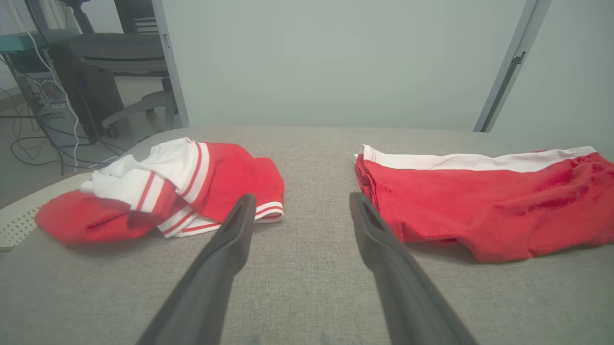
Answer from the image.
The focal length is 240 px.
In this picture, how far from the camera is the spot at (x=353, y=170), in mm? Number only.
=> 322
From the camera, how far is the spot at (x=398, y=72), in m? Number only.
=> 0.666
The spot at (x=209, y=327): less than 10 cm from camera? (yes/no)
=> Yes
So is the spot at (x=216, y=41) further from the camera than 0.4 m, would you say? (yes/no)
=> Yes
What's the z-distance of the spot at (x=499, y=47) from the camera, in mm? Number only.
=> 636
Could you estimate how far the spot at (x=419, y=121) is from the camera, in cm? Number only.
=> 75.3
